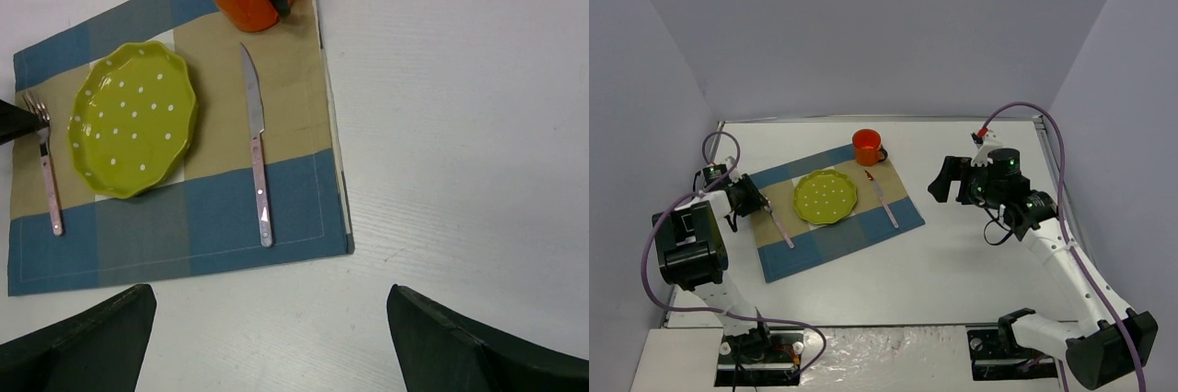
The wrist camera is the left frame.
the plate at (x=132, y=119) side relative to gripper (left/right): left
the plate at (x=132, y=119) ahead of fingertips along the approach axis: 34 cm
